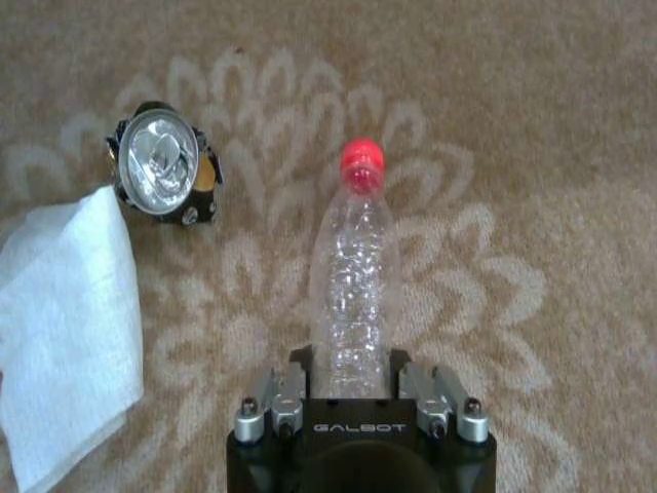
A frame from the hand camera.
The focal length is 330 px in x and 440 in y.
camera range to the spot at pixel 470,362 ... 233 millimeters
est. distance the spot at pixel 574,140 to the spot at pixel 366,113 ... 197 millimeters
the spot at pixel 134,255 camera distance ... 242 millimeters
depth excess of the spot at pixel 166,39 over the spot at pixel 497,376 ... 85 millimeters
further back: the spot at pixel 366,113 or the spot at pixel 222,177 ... The spot at pixel 366,113
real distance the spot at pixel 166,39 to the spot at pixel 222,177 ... 153 millimeters
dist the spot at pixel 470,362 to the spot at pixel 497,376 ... 19 millimeters
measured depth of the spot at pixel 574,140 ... 310 millimeters
